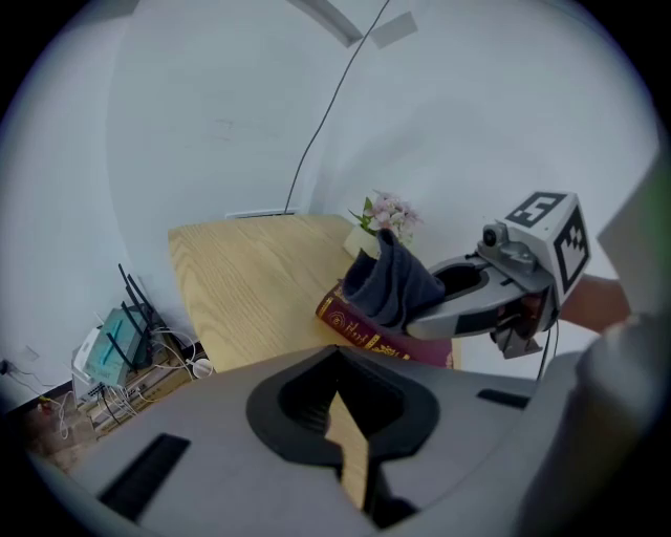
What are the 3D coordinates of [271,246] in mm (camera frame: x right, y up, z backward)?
(-138, 45, -321)

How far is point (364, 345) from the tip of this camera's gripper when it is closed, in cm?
10.7

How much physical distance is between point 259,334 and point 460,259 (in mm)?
257

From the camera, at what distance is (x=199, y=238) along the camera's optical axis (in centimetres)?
25.2

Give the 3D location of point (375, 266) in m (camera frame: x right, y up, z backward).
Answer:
(0.026, 0.001, -0.100)

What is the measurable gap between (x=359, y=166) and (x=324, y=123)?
214 mm

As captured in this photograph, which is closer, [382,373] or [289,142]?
[382,373]

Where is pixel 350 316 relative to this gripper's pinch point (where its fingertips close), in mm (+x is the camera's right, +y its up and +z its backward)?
(12, -10, -93)

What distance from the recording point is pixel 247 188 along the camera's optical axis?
0.46 metres

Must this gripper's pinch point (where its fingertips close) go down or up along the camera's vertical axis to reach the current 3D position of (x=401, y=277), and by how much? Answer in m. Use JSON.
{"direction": "up", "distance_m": 0.047}

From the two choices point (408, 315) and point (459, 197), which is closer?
point (408, 315)

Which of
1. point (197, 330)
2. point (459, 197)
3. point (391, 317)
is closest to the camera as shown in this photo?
point (391, 317)

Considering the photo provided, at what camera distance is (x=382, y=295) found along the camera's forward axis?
10.2 cm

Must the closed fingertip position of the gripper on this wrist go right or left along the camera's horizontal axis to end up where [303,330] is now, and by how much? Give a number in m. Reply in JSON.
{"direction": "left", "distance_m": 0.052}

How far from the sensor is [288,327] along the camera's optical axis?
200 millimetres

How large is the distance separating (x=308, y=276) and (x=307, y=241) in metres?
0.13

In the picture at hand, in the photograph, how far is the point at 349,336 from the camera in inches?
8.19

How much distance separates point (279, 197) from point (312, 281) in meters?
0.46

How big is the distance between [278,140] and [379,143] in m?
0.36

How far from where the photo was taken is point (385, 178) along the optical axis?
522 mm

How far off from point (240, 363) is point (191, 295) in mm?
118

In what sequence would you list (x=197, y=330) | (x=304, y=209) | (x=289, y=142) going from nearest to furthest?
(x=197, y=330) → (x=289, y=142) → (x=304, y=209)

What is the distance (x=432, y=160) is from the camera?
1.342 ft

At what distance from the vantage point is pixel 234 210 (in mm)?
471

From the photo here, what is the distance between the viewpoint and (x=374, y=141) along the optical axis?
1.599 feet

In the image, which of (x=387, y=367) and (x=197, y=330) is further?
(x=197, y=330)

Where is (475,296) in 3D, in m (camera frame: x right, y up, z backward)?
(0.113, -0.023, -0.103)
